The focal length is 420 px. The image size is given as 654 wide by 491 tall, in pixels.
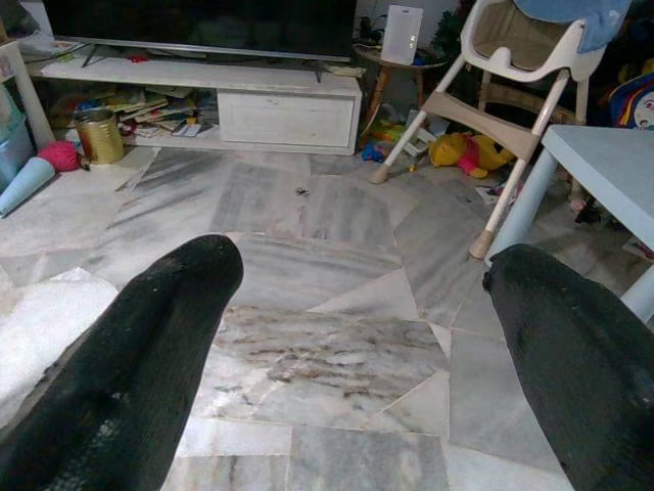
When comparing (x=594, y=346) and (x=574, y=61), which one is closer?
(x=594, y=346)

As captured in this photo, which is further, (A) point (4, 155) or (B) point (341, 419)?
(A) point (4, 155)

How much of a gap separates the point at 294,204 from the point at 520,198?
0.716 metres

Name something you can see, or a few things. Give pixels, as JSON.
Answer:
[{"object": "yellow plush toy", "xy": [464, 149]}]

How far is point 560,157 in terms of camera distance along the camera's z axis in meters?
0.952

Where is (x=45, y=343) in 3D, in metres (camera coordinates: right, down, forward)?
(-0.647, 0.234, 0.945)

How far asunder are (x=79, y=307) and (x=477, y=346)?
1002 mm

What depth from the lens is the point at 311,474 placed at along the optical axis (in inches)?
30.65

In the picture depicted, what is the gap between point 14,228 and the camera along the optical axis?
4.084 ft

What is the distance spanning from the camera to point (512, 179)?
1261 mm

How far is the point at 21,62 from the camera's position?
55.02 inches

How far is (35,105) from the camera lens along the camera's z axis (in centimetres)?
147.2

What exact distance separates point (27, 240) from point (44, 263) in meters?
0.130

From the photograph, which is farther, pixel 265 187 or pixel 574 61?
pixel 265 187

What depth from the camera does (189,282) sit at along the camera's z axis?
76mm

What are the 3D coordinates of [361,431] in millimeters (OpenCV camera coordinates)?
(67, 389, 849)

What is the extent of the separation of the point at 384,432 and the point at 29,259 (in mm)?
1052

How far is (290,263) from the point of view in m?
1.214
